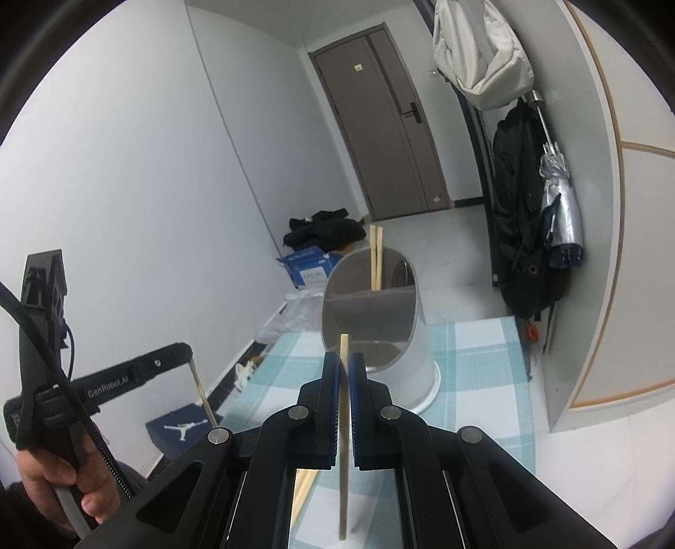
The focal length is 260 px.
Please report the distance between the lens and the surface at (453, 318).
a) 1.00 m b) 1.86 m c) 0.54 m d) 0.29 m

a)

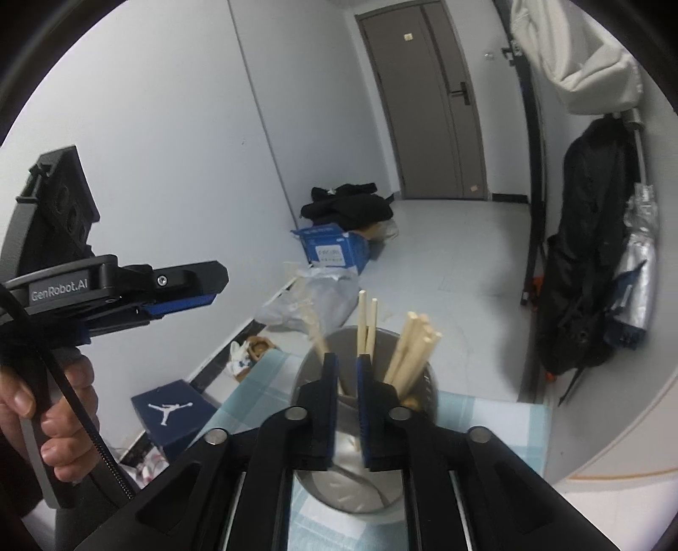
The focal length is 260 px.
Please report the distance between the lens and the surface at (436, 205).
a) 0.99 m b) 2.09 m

b)

